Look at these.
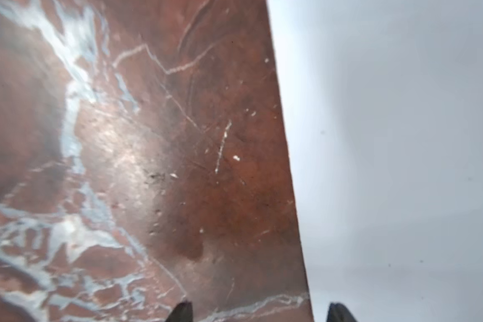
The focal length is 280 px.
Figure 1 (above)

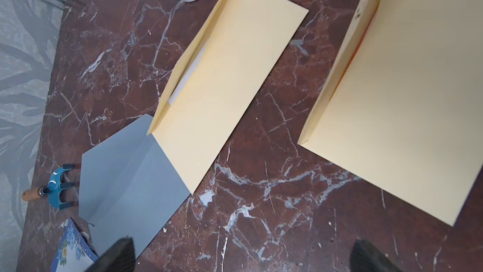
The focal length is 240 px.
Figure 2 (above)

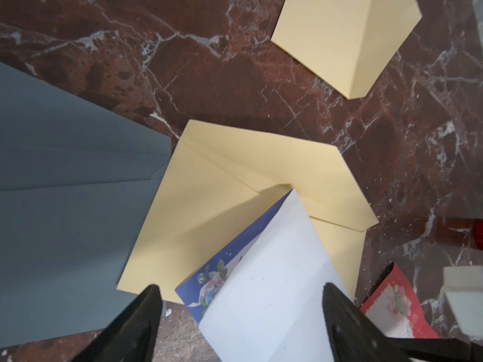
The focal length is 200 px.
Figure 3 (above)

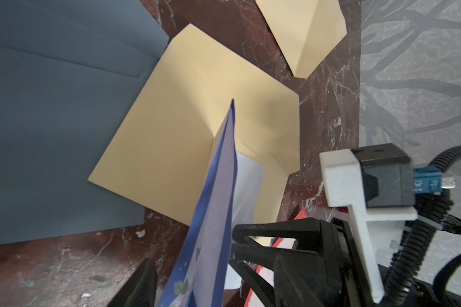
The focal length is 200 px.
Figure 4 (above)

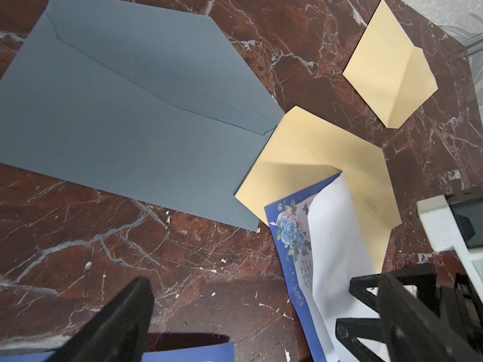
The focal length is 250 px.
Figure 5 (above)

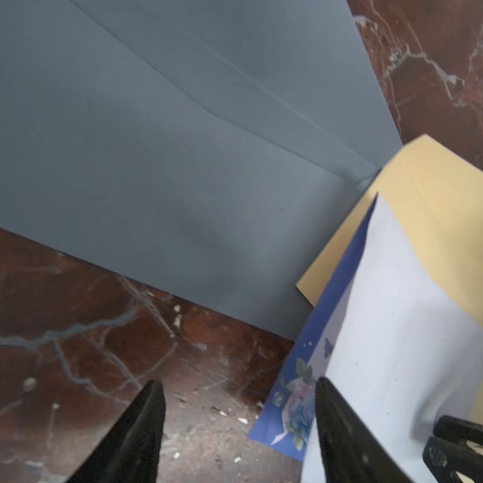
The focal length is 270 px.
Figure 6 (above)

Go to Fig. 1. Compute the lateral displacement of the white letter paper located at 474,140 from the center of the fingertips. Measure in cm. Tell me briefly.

Should be 8.5 centimeters right.

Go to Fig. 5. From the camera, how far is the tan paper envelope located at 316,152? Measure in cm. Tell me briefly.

Close to 31.1 centimeters.

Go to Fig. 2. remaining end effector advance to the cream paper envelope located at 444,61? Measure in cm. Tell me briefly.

The cream paper envelope located at 444,61 is 10.3 centimeters ahead.

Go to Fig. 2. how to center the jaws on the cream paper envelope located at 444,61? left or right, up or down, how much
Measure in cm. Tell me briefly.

Move the gripper 14.0 centimeters right and 4.2 centimeters up.

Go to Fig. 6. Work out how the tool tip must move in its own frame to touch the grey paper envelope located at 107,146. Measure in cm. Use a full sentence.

Move the gripper 5.7 centimeters left, 6.9 centimeters up and 5.7 centimeters forward.

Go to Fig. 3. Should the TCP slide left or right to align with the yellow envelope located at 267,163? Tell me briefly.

For the yellow envelope located at 267,163, it's right.

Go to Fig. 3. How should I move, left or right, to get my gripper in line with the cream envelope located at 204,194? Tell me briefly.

Left for the cream envelope located at 204,194.

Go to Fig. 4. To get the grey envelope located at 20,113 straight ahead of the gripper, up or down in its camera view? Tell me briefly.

Up in the wrist-cam view.

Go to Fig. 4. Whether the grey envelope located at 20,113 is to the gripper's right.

no

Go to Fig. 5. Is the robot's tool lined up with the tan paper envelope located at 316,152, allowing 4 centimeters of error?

no

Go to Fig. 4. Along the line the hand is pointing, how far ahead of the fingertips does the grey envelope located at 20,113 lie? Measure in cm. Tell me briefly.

Something like 3.3 centimeters.

